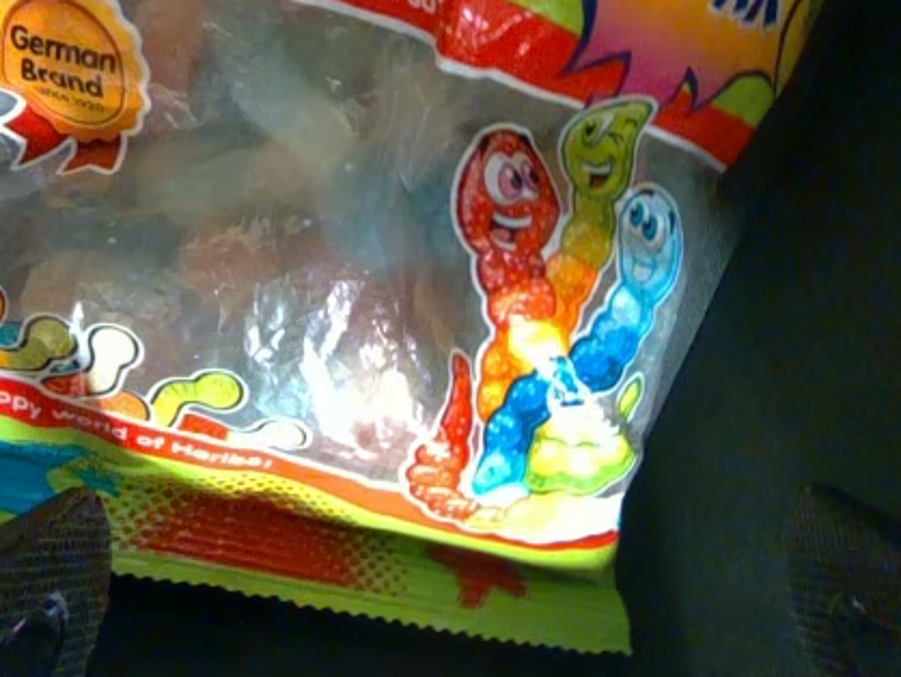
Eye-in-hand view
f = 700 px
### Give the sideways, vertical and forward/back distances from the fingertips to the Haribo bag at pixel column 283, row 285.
Left 2.7 centimeters, up 2.1 centimeters, forward 3.7 centimeters

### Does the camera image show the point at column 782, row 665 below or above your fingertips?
Below

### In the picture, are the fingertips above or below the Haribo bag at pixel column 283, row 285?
Below

